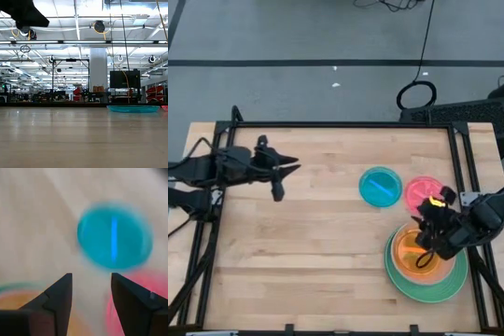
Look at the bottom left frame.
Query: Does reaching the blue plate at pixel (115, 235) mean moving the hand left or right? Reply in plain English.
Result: To reach the blue plate at pixel (115, 235), the hand has to go right.
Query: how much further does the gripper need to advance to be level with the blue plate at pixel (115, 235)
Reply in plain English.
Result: Measured along the approach axis, the fingertips are short of the blue plate at pixel (115, 235) by 21.2 cm.
